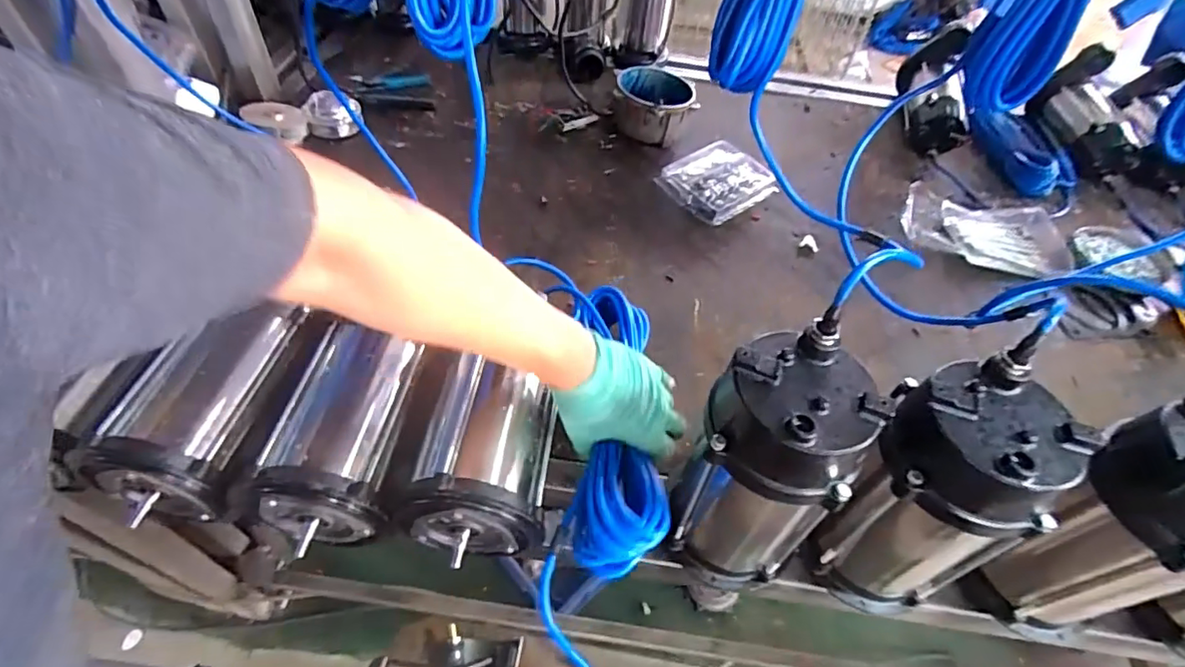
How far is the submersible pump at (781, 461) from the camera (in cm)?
50.5
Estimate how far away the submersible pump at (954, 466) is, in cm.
49.5
